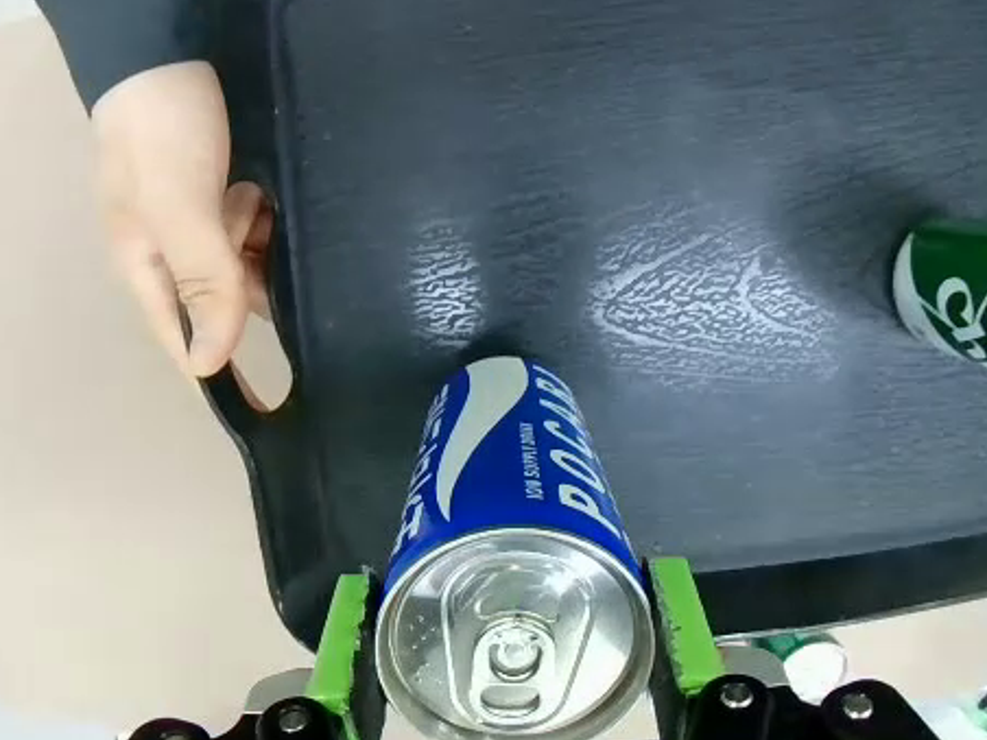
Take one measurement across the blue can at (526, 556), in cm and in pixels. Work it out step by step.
True size ~ 4.3 cm
Edge pixels: (391, 556), (636, 556)
Size in pixels = 636 - 391 = 245 px
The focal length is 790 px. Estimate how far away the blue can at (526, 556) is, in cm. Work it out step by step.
Depth = focal length * true size / size in pixels = 790 * 4.3 / 245 = 13.9 cm
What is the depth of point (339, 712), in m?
0.111
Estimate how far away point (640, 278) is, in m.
0.277
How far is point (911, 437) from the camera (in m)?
0.287
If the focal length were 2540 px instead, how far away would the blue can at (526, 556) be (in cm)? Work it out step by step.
Depth = focal length * true size / size in pixels = 2540 * 4.3 / 245 = 44.6 cm
